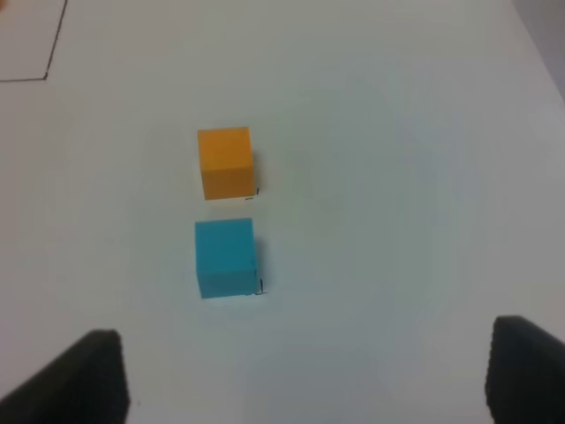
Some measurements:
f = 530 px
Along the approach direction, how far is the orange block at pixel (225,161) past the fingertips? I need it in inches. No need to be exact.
11 inches

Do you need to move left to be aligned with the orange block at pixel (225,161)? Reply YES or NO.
YES

